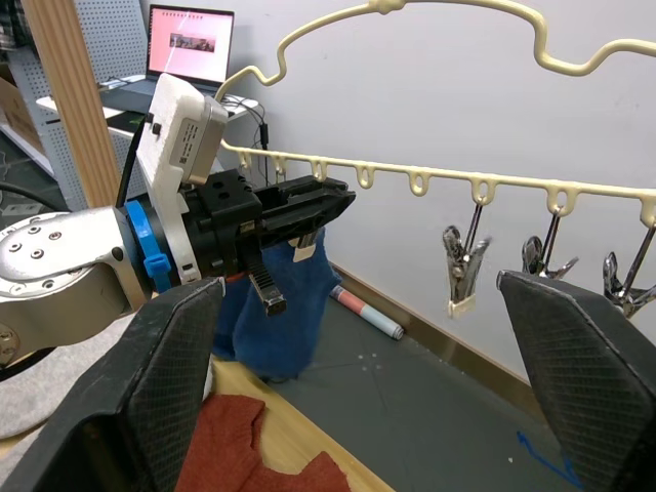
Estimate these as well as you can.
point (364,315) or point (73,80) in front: point (73,80)
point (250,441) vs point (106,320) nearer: point (106,320)
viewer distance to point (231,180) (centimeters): 23.2
